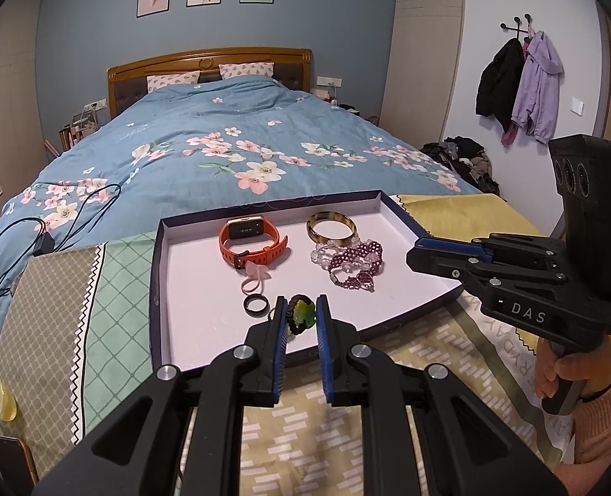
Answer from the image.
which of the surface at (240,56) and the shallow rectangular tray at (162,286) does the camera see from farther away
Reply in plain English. The surface at (240,56) sits farther back.
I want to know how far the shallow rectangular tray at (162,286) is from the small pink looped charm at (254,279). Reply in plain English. Best guess: 9.1 cm.
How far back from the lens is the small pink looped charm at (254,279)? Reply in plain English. That's 24.0 cm.
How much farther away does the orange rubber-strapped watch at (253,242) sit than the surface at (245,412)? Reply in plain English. 13.4 cm more distance.
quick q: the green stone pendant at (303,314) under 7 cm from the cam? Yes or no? No.
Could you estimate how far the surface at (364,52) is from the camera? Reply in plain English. Looks like 187.0 cm.
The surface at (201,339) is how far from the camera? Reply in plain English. 18.6 cm.
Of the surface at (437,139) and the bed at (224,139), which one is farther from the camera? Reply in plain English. The surface at (437,139) lies farther out.
